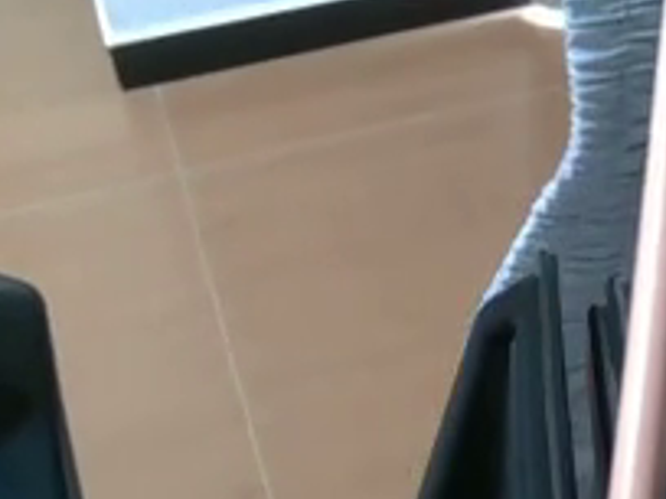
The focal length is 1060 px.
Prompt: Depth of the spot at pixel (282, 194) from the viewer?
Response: Approx. 6.0 ft

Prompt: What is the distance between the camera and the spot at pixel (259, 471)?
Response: Approx. 4.7 ft

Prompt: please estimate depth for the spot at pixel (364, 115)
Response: Approx. 6.3 ft

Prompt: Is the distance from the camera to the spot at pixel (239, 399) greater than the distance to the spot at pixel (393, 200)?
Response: Nope

